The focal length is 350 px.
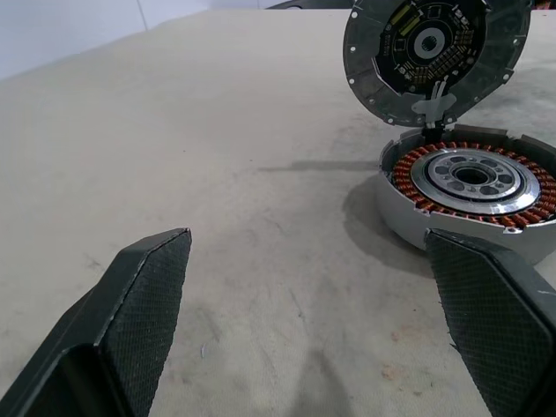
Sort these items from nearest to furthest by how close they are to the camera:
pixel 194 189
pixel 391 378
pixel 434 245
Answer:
1. pixel 434 245
2. pixel 391 378
3. pixel 194 189

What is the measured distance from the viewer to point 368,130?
25.9 centimetres

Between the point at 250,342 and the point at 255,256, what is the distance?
0.046 m

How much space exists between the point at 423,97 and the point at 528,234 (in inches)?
3.46

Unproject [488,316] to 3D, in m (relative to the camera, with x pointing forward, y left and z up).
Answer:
(0.073, -0.045, -0.023)

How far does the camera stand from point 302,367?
12.6 centimetres

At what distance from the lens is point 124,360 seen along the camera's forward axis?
0.062 metres

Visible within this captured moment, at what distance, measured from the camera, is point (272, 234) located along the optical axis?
18.2 cm

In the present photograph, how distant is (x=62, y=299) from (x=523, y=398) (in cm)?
17.7

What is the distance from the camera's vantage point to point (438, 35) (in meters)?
0.169

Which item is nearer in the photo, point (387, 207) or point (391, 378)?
point (391, 378)

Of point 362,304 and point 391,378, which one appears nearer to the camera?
point 391,378

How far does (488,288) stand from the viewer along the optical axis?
0.239ft

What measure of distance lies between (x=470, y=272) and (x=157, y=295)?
0.072 m

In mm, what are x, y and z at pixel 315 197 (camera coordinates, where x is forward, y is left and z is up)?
(203, -22, 6)

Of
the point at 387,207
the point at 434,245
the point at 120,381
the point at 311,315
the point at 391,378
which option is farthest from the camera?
the point at 387,207

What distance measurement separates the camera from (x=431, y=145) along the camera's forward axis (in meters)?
0.196

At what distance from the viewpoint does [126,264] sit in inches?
2.87

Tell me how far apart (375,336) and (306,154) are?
0.457ft

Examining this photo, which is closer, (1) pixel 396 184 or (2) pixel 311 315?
(2) pixel 311 315

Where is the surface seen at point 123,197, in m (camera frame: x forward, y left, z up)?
(0.220, 0.099, 0.007)

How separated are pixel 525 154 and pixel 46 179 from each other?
30.7 centimetres

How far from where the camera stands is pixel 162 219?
199mm
